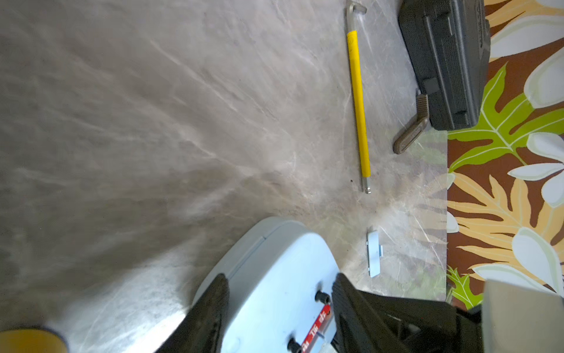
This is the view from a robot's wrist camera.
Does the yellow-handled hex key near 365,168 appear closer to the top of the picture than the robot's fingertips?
yes
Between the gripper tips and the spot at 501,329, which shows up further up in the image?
the gripper tips
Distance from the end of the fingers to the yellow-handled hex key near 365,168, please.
6.7 inches
